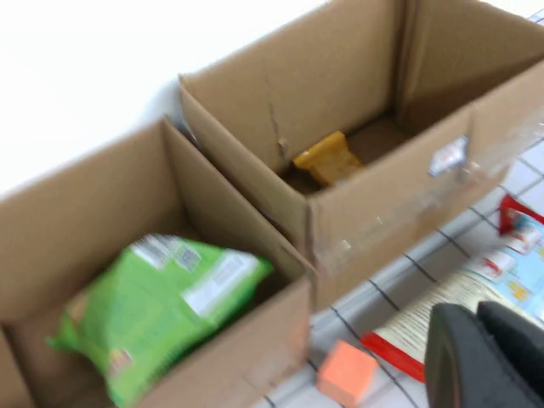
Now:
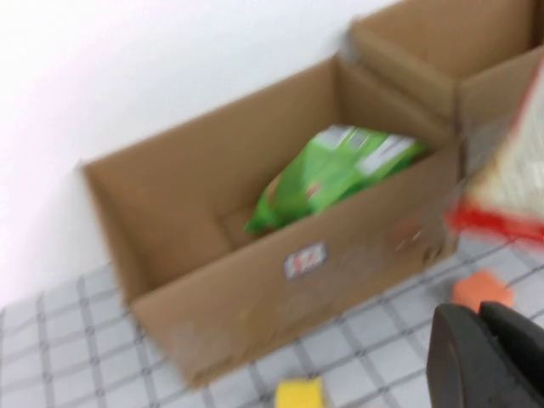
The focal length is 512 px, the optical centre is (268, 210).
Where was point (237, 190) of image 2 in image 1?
[37, 291]
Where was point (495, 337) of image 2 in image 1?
on the gripper
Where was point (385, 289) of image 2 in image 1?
out of view
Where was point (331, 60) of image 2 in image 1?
[155, 126]
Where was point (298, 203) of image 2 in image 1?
[105, 366]
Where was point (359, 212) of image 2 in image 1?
[186, 391]
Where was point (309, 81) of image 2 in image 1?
[127, 155]
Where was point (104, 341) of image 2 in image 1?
out of view
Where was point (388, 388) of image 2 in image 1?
out of view
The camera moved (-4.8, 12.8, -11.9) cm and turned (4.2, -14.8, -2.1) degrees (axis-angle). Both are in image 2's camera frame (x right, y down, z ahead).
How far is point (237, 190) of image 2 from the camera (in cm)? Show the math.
In image 1: (37, 291)
Lens distortion: small
Without the rotation = (37, 291) rotated by (-4.2, 14.8, 2.1) degrees = (177, 317)
Shift in y = 317 − 190 = 127 px
Pixels from centre = 317 − 210 = 107 px
Depth = (focal length × move down − pixels from centre × move ahead) ÷ shift = (512 × 12.8 − 107 × (-11.9)) ÷ 127 = (6553.6 − (-1273.3)) ÷ 127 = 7826.9 ÷ 127 = 61.6 cm
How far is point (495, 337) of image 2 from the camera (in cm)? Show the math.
In image 1: it moves with the camera, so can't triangulate
Depth ≈ 9.5 cm
